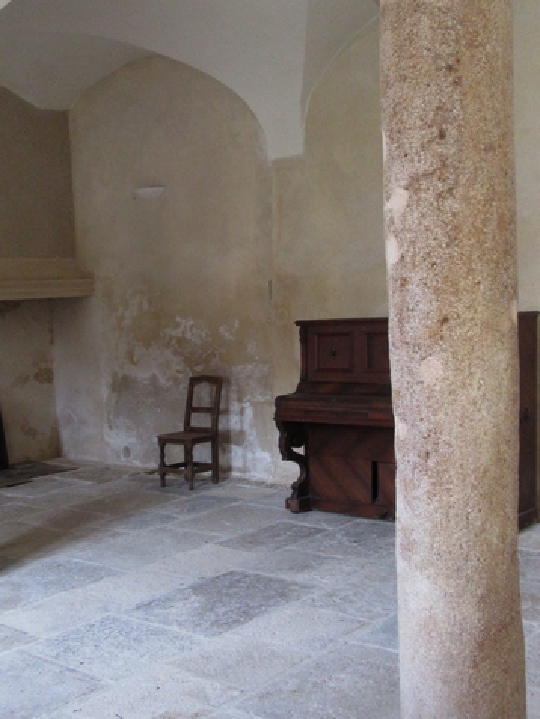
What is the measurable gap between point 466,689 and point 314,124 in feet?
17.5

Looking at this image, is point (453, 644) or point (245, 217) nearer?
point (453, 644)

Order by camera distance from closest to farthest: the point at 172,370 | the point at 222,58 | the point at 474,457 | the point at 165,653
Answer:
the point at 474,457
the point at 165,653
the point at 222,58
the point at 172,370

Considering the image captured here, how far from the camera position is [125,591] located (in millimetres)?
4792

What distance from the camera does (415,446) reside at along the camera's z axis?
7.96 ft

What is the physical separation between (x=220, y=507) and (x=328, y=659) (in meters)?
2.94

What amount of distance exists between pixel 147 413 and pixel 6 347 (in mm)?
1605

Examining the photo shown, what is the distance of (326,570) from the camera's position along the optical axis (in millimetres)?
5017

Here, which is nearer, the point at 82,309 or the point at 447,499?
the point at 447,499

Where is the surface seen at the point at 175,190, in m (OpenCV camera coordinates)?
(-0.84, -1.50, 7.95)

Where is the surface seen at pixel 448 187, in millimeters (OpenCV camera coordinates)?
(457, -440, 2309)

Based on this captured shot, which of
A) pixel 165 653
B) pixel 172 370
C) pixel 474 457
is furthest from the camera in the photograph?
pixel 172 370

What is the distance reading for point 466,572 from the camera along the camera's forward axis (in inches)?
94.2

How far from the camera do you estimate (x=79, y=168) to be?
348 inches

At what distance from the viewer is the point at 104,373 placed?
8.77 m

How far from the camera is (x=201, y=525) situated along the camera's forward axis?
242 inches

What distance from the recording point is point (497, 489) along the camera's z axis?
2.40m

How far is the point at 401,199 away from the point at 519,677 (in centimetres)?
130

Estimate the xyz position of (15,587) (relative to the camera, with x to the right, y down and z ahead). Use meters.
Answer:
(-1.36, 1.21, 4.93)

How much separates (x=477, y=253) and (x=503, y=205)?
15 cm

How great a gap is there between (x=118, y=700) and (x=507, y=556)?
5.74 ft

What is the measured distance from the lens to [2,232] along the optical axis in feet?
27.5

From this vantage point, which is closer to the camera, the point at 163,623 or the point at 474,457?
the point at 474,457
